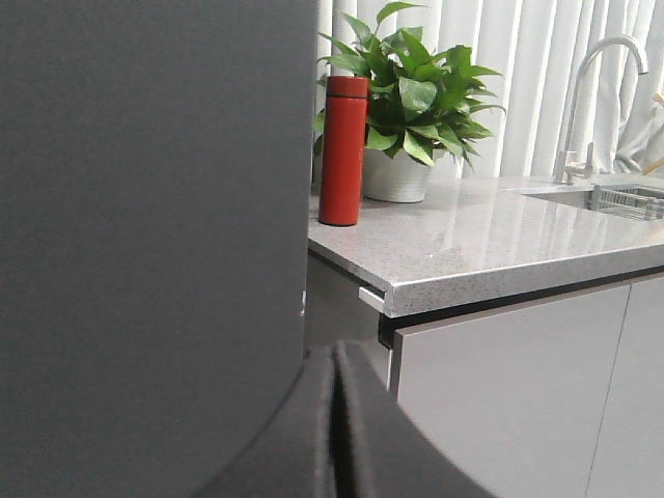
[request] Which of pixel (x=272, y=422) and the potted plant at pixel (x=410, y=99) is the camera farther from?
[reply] I think the potted plant at pixel (x=410, y=99).
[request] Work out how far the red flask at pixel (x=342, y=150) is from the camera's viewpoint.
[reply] It's about 858 mm away.
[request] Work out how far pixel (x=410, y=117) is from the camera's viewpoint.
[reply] Estimated at 1001 mm.
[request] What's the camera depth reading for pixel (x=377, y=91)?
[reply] 1033 mm, roughly.
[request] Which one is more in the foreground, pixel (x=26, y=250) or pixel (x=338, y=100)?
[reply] Pixel (x=26, y=250), it seems.
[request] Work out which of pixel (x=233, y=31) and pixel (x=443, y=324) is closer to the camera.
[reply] Pixel (x=233, y=31), it seems.
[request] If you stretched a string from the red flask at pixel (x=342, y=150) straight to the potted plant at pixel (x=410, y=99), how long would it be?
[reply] approx 208 mm
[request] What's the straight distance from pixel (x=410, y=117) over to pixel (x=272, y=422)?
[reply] About 974 mm, straight-line.
